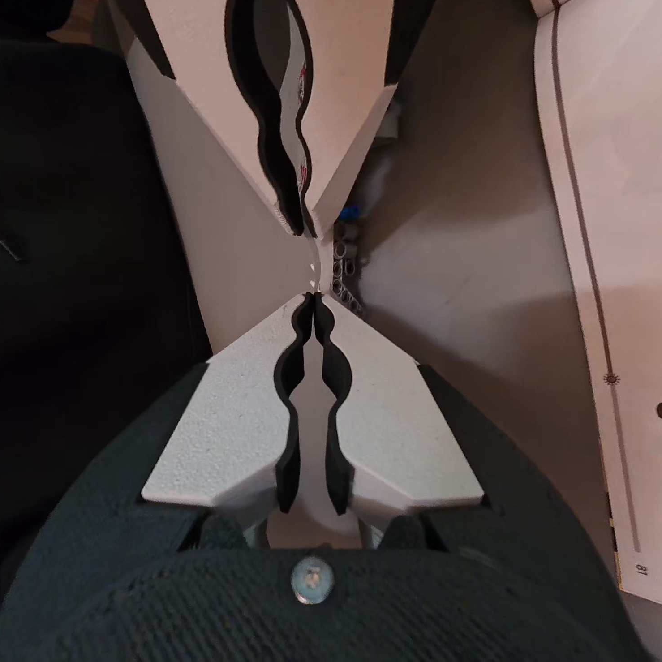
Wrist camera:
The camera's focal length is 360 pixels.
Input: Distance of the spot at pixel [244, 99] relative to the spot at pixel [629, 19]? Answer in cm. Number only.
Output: 10
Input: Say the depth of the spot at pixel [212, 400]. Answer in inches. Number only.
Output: 3
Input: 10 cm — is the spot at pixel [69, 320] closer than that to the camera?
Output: No
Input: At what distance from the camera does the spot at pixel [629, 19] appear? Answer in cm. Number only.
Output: 9
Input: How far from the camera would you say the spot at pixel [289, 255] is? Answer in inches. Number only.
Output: 8
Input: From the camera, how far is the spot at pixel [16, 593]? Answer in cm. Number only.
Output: 5
